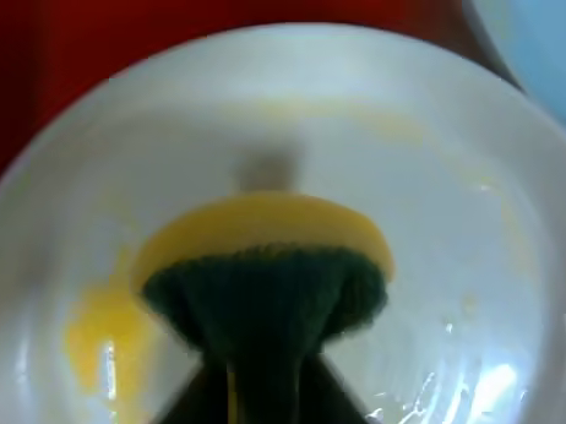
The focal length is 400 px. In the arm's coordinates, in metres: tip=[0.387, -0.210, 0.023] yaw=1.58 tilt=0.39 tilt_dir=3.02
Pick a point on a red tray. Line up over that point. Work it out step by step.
Red tray: at (33, 49)
Going straight down, the gripper lands at: (259, 325)
Gap right in the image ≈ -0.065 m
Gap up in the image ≈ 0.082 m
Image right, in the arm's axes = (cos(yaw), sin(yaw)) = (cos(1.58), sin(1.58)) = (-0.009, 1.000)
Image up, in the arm's axes = (-sin(yaw), cos(yaw)) = (-1.000, -0.009)
Move = gap right × image right + gap up × image up = -0.065 × (-0.009, 1.000) + 0.082 × (-1.000, -0.009) = (-0.081, -0.066) m
Target = tip + move = (0.387, -0.210) + (-0.081, -0.066) = (0.306, -0.276) m
Length of the move = √((-0.081)² + (-0.066)²) = 0.104 m
Already lined up (within 0.02 m)? 0.104 ≥ 0.02, so no
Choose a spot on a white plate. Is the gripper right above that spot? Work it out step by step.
White plate: at (504, 354)
Going straight down, the gripper lands at: (259, 325)
Gap right in the image ≈ 0.079 m
Gap up in the image ≈ -0.011 m
Image right, in the arm's axes = (cos(yaw), sin(yaw)) = (cos(1.58), sin(1.58)) = (-0.009, 1.000)
Image up, in the arm's axes = (-sin(yaw), cos(yaw)) = (-1.000, -0.009)
Move = gap right × image right + gap up × image up = 0.079 × (-0.009, 1.000) + (-0.011) × (-1.000, -0.009) = (0.010, 0.079) m
Target = tip + move = (0.387, -0.210) + (0.010, 0.079) = (0.397, -0.131) m
Length of the move = √(0.010² + 0.079²) = 0.080 m
Lined up (within 0.02 m)? 0.080 ≥ 0.02, so no
